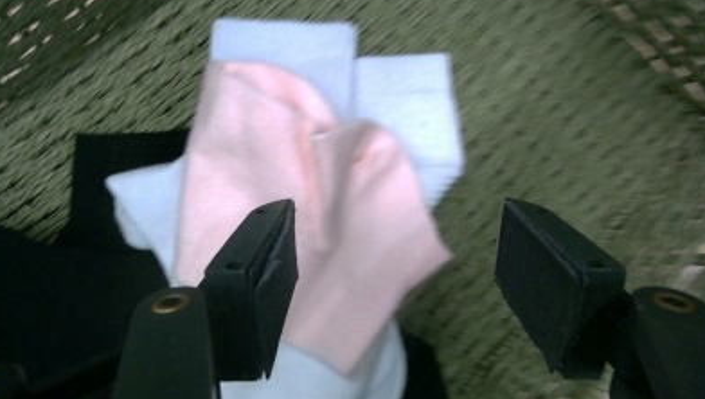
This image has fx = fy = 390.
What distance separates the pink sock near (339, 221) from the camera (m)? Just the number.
0.151
